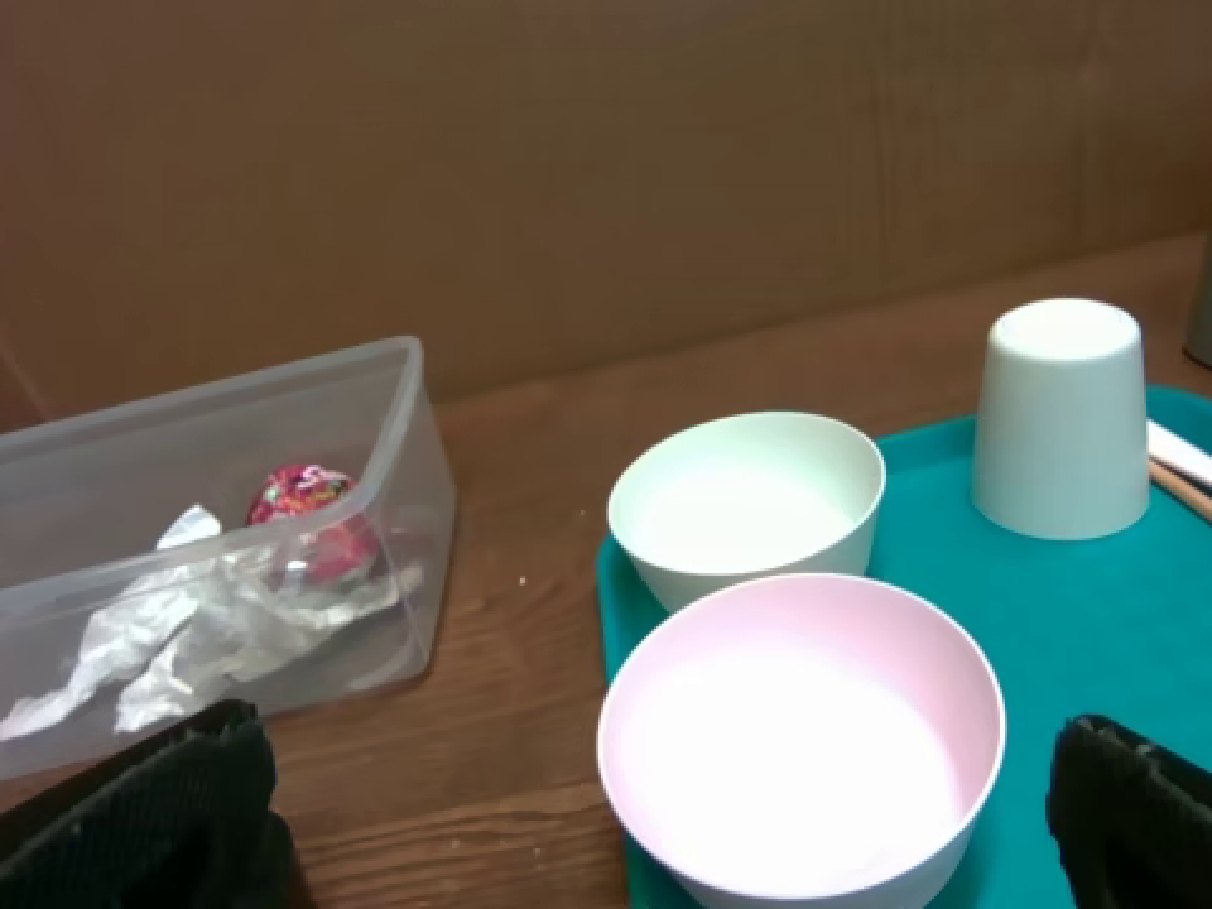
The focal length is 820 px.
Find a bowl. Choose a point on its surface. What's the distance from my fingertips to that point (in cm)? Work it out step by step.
Where the fingertips would meet: at (656, 747), depth ≈ 9.5 cm
Bowl: at (804, 708), depth ≈ 28.5 cm
Ahead = object depth - fingertip depth = 28.5 - 9.5 = 19.0 cm
Right of the fingertips ≈ 4.9 cm
Down from the fingertips ≈ 5.3 cm
Distance = √(ahead² + right² + down²) = √(19.0² + 4.9² + 5.3²) = 20.3 cm
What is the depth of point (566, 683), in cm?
34.3
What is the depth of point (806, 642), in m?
0.29
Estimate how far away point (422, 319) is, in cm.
60.3
